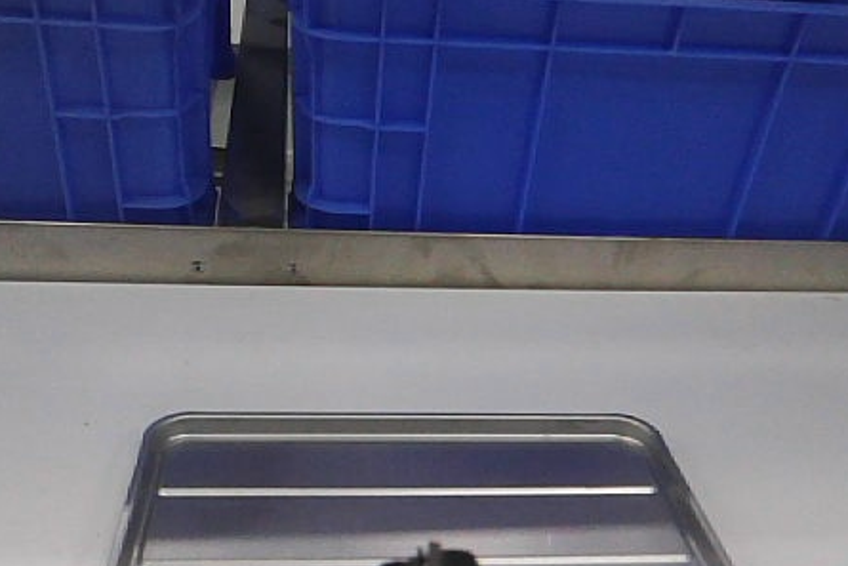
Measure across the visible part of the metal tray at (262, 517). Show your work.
Actual size: about 24.2 cm
Opposite edges: (119, 541), (717, 541)
Apparent size = 717 - 119 = 598 px
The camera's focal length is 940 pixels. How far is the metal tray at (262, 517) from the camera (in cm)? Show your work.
Depth = focal length * actual size / apparent size = 940 * 24.2 / 598 = 38.0 cm
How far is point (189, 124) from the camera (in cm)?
54.5
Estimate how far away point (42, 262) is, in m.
0.56
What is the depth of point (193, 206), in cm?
56.7
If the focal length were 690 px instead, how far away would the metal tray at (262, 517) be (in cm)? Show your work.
Depth = focal length * actual size / apparent size = 690 * 24.2 / 598 = 27.9 cm
